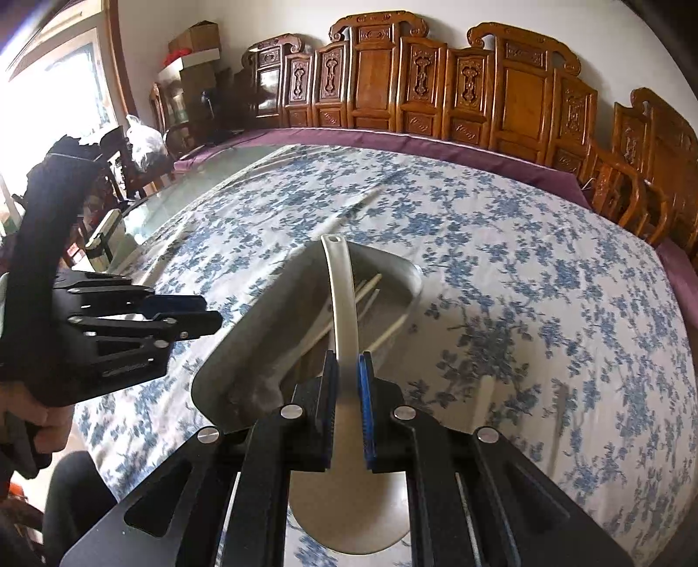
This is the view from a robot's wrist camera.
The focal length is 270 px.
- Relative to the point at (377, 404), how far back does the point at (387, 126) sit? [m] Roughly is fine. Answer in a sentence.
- The point at (387, 126) is farther by 1.01m.
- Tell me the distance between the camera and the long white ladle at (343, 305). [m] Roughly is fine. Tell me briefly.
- 0.13m, roughly.
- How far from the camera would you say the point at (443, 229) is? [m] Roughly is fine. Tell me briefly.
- Approximately 0.36m.
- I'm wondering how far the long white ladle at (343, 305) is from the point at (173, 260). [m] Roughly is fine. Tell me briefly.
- Straight line: 0.38m.
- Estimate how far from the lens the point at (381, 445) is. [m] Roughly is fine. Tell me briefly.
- Around 0.07m.
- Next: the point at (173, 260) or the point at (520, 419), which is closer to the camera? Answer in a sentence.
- The point at (520, 419) is in front.
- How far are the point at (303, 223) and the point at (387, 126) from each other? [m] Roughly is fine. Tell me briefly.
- Roughly 1.02m in a straight line.
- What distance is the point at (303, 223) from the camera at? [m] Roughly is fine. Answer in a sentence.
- I'd estimate 0.40m.
